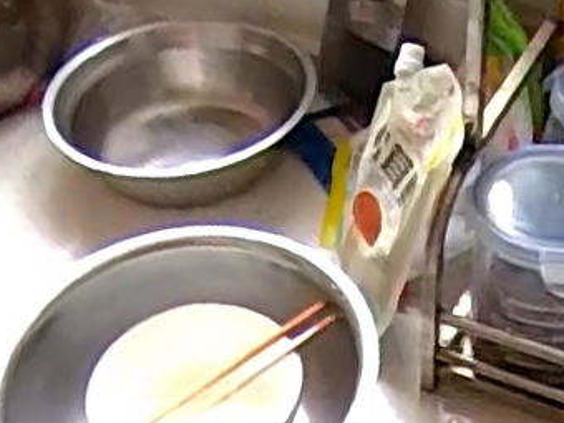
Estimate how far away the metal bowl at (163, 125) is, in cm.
91.7
